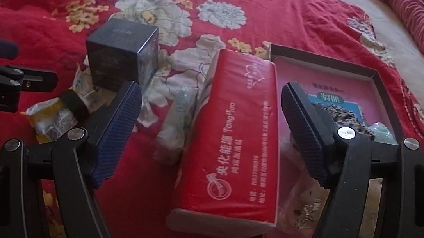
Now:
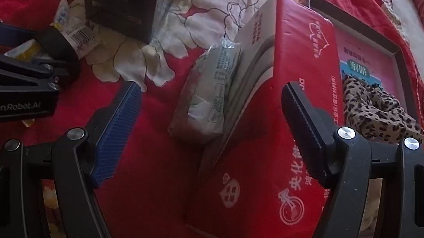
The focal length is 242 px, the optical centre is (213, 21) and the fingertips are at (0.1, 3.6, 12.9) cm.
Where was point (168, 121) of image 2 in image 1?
[153, 150]
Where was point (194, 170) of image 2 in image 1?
[173, 184]
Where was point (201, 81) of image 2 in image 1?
[168, 115]
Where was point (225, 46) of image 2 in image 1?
[183, 89]
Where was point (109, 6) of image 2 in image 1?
[107, 74]
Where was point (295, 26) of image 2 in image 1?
[232, 69]
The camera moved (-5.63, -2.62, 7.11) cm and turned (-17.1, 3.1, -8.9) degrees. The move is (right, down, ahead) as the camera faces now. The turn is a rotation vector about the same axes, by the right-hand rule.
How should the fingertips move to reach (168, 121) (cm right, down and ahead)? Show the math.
Same point in image 1: (153, 150)
Lens distortion: too large to triangulate
Estimated depth ≈ 18.0 cm
Right of the camera ≈ -3.6 cm
Down from the camera ≈ 8.1 cm
From the fingertips = (right, down, depth) − fingertips = (-3.6, 8.1, 18.0) − (0.1, 3.6, 12.9) = (-3.7, 4.5, 5.1) cm
Would the fingertips close on that exact spot? no
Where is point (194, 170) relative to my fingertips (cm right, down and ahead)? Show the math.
Same point in image 1: (173, 184)
Lens distortion: too large to triangulate
Estimated depth ≈ 16.0 cm
Right of the camera ≈ -1.5 cm
Down from the camera ≈ 11.4 cm
From the fingertips = (right, down, depth) − fingertips = (-1.5, 11.4, 16.0) − (0.1, 3.6, 12.9) = (-1.6, 7.8, 3.1) cm
Would the fingertips close on that exact spot? no
